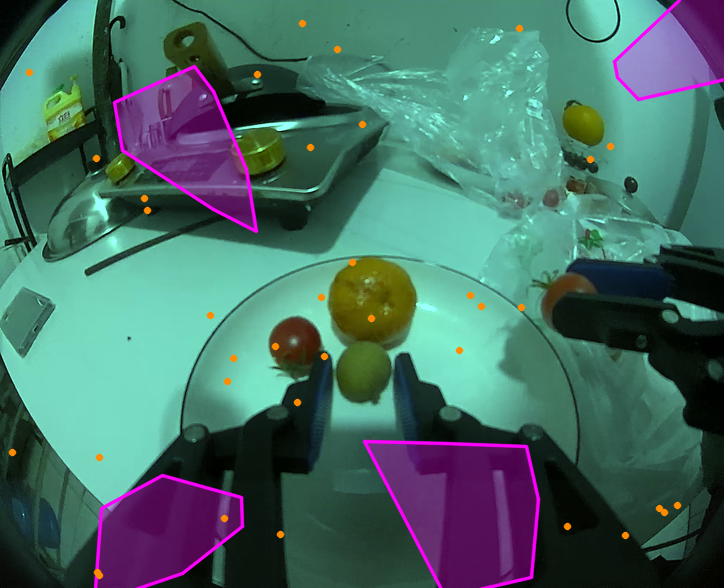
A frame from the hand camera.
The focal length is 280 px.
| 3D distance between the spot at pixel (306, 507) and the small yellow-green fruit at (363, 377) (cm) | 6.2 |
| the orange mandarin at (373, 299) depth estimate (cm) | 12.6 |
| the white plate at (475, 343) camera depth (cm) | 14.8 |
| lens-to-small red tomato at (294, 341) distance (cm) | 12.2 |
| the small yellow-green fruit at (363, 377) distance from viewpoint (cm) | 11.0 |
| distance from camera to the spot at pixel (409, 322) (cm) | 13.7 |
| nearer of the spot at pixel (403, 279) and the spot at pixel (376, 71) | spot at pixel (403, 279) |
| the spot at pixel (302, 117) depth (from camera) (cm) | 26.2 |
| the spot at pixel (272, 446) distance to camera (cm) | 6.3 |
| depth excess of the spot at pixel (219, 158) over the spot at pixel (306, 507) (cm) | 11.8 |
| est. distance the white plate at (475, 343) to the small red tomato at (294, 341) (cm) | 10.0 |
